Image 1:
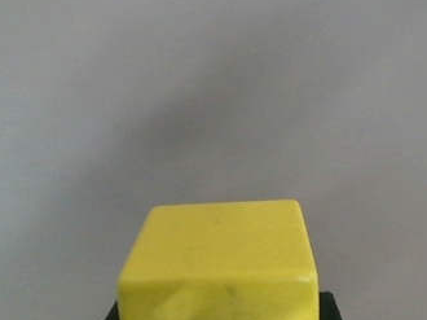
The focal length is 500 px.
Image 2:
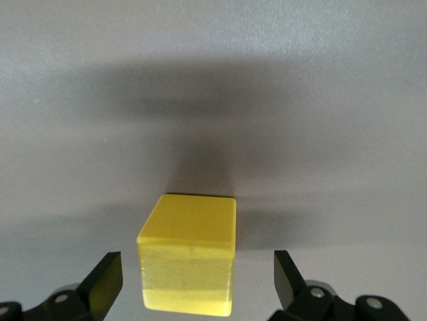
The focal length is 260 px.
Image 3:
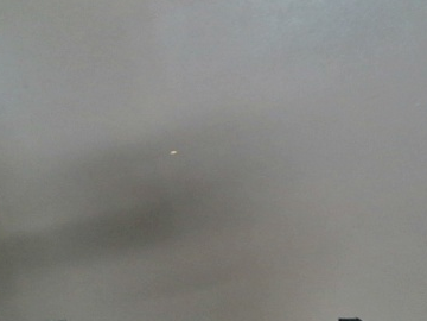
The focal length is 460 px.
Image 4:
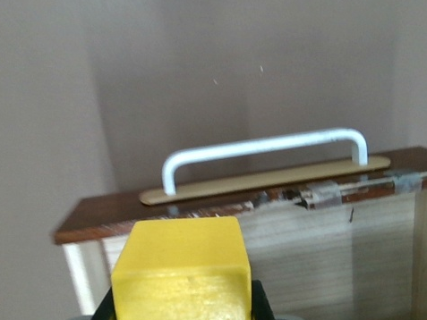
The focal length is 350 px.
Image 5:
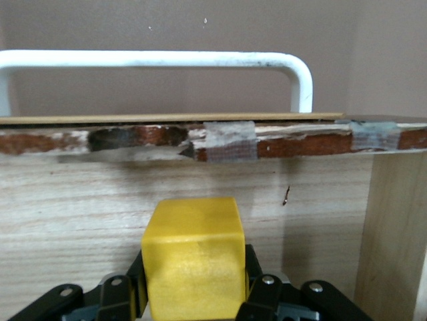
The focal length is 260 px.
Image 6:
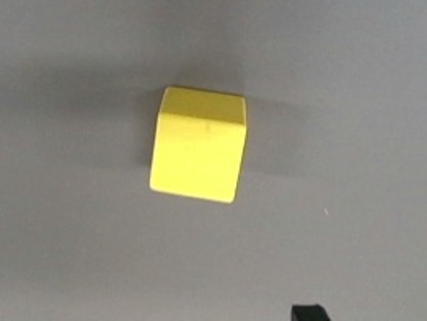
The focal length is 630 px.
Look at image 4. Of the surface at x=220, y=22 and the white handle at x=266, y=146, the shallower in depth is the white handle at x=266, y=146.
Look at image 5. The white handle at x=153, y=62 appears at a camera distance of 0.123 metres.
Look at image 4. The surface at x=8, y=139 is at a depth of 0.385 metres.
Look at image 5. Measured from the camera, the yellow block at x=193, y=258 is 0.128 metres away.
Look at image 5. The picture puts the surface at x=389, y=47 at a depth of 0.280 metres.
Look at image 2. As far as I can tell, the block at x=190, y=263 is 0.134 metres from the camera.
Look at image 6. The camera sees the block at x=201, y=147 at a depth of 0.361 metres.
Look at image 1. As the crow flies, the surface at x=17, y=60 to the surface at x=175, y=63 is 0.120 metres.
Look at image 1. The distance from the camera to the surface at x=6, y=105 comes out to 0.404 metres.
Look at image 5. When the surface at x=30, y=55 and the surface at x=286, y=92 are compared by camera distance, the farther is the surface at x=286, y=92.
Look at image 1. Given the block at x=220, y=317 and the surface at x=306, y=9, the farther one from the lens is the surface at x=306, y=9.
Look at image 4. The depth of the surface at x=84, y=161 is 0.402 metres.
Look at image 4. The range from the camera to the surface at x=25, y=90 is 0.374 metres.
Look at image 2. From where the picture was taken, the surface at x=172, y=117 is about 0.160 metres away.
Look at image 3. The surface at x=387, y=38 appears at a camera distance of 0.547 metres.
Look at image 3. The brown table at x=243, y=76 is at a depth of 0.570 metres.
